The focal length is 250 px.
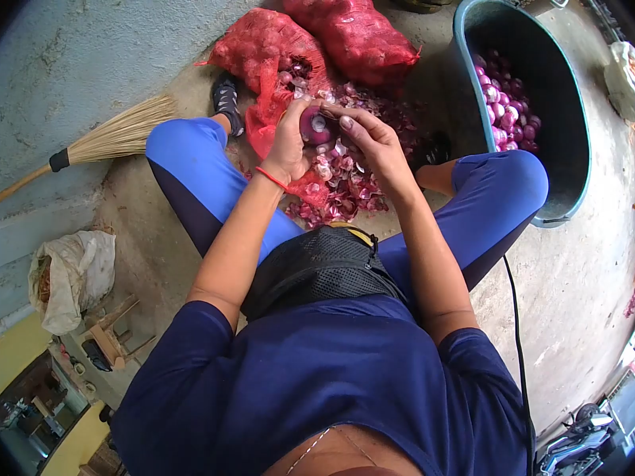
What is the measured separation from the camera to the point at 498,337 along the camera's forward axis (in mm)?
842

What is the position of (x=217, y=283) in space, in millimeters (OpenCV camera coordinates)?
(-139, 63, 317)

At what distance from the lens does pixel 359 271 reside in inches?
12.25

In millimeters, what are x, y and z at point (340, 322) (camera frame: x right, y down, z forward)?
(25, 89, 245)

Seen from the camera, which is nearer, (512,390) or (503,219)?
(512,390)

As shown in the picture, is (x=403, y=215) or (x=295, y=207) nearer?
(x=403, y=215)

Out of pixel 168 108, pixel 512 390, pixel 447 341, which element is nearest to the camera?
pixel 512 390

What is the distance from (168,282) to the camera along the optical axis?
92.0 centimetres

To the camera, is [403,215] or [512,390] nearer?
[512,390]

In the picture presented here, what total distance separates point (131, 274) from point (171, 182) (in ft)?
3.053

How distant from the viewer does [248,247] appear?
0.327 meters

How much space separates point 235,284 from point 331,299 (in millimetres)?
137

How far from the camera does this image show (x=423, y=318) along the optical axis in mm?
334

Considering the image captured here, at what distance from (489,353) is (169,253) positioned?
105.8cm

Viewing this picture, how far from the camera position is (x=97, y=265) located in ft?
2.577

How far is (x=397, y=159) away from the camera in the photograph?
0.274 m

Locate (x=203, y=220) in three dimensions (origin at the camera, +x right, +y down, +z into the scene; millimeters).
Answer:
(-169, -26, 333)

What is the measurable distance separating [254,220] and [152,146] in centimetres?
20.9

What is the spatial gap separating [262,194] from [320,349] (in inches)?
7.89

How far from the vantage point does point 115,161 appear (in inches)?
30.53

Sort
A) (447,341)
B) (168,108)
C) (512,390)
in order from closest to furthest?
(512,390) → (447,341) → (168,108)

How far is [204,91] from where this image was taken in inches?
28.02

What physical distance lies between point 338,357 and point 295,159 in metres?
0.232
